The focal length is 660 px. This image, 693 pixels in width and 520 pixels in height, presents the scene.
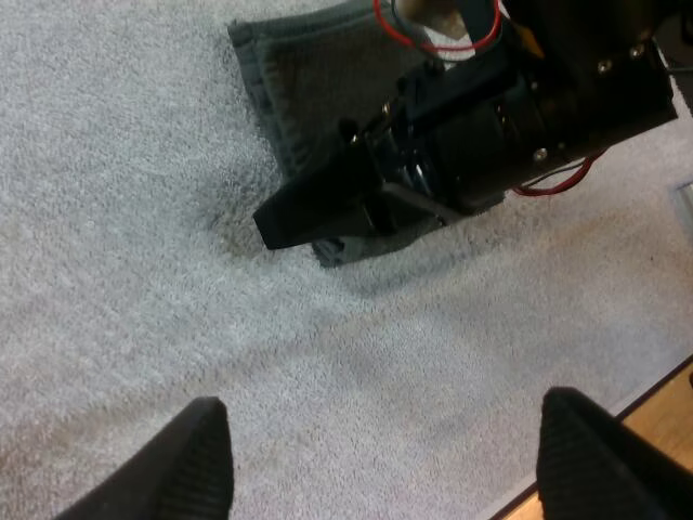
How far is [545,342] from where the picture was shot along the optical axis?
445 millimetres

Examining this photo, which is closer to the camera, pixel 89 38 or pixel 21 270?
pixel 21 270

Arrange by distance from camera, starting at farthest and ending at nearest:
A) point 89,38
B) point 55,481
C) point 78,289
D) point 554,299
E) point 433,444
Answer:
point 554,299
point 433,444
point 89,38
point 78,289
point 55,481

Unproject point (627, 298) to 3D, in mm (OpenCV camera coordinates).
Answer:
(201, 20, 499)

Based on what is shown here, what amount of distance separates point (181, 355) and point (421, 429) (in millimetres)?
144

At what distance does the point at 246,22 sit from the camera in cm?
38.4

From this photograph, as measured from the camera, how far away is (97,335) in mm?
310

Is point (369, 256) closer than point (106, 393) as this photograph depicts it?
No

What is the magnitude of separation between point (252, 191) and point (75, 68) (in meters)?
0.11

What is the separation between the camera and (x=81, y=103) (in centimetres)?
33.6

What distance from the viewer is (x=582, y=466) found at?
9.1 cm

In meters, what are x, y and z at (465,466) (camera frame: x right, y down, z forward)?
(0.061, 0.114, 0.388)

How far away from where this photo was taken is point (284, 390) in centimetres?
34.6

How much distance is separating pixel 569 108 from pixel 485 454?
0.785 feet

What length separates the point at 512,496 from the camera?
0.40 m

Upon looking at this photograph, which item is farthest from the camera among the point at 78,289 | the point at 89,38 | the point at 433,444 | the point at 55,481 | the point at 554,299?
the point at 554,299

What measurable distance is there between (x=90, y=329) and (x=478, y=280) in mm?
238

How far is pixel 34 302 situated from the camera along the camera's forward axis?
0.30 metres

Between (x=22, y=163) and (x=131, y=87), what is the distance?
7.0cm

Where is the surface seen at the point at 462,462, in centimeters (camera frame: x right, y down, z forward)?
(6.0, 11.1, 38.8)

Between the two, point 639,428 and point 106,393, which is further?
point 639,428

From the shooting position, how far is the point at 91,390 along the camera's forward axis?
0.991 feet

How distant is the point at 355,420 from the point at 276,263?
0.317 ft
